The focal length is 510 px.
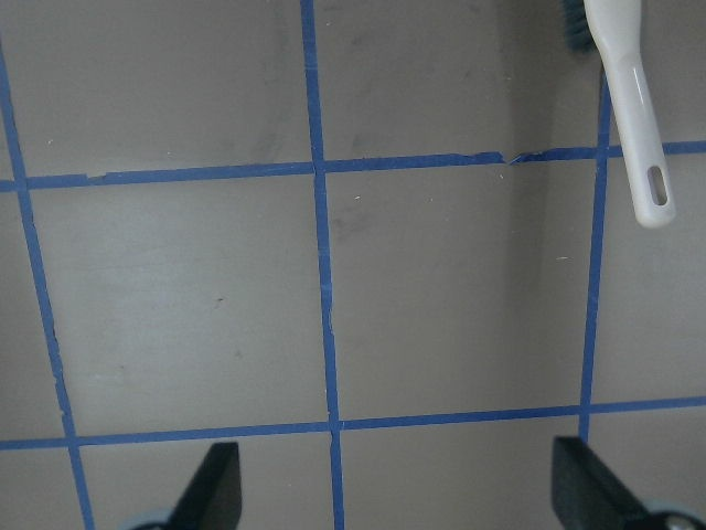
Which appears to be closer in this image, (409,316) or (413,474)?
(409,316)

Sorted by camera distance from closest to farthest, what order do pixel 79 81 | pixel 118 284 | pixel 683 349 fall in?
pixel 79 81 → pixel 118 284 → pixel 683 349

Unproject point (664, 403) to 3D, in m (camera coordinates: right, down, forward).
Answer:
(0.295, 0.130, 0.485)

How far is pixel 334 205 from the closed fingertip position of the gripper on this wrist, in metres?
0.29

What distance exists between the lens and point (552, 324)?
46.2cm

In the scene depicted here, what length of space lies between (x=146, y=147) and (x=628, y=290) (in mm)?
431

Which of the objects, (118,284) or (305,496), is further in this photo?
(305,496)

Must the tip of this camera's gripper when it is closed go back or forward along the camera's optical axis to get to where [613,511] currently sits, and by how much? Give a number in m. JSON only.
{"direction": "back", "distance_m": 0.050}

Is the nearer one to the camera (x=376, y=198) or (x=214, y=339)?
(x=376, y=198)

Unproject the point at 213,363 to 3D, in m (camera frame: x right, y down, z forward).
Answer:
(-0.127, 0.088, 0.462)

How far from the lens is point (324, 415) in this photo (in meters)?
0.48

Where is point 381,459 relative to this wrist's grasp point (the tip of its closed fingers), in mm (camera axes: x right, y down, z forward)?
(13, 128, 332)

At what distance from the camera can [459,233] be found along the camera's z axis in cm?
43.8

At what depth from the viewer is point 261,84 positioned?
40.4 cm

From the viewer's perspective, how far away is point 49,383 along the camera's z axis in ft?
1.52

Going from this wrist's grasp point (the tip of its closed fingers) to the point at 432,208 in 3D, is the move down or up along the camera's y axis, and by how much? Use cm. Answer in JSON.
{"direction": "up", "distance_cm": 10.7}

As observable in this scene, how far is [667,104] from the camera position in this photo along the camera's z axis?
0.42 m

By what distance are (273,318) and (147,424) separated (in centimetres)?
15.9

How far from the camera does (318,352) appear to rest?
46.2 cm

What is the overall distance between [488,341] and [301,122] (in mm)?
252

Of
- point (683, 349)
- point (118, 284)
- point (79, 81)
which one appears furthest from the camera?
point (683, 349)

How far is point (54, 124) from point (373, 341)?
1.045 feet

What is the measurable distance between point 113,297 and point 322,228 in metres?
0.19

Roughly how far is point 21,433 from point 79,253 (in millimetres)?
188

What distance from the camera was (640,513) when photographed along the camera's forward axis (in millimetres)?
110

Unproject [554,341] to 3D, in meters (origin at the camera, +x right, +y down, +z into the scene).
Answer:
(0.182, 0.068, 0.466)

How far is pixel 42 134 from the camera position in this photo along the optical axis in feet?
1.34
